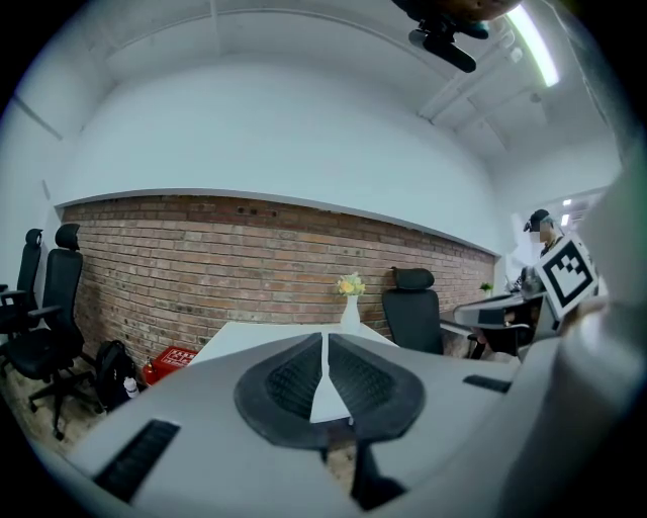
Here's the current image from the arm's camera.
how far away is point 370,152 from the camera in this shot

85.2 cm

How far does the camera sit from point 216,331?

71.5 cm

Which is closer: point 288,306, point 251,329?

point 251,329

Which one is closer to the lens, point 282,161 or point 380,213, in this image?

point 282,161

